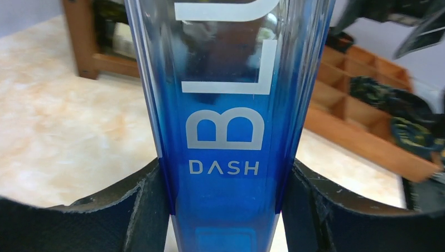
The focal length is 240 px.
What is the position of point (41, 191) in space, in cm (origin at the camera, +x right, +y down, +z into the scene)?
(-19.6, 7.2, 26.2)

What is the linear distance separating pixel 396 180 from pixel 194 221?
1.464 feet

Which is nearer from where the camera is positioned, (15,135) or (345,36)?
(15,135)

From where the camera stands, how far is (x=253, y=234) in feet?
0.403

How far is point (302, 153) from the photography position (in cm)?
40.3

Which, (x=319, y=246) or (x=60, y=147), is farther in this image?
(x=60, y=147)

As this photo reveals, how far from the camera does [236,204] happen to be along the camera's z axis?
0.110m

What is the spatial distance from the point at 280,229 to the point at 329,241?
0.869 feet

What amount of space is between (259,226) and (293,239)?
0.020 m

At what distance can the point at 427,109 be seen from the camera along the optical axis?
46.5 cm

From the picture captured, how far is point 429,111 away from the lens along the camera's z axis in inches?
18.17

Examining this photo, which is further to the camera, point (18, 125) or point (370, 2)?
point (370, 2)

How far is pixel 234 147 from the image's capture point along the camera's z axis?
92 millimetres

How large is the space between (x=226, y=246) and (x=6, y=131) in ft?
1.036

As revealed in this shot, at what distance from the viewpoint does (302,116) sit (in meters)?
0.087

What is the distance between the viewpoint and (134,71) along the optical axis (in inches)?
14.78

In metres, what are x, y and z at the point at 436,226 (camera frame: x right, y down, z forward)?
(0.034, 0.016, 0.037)
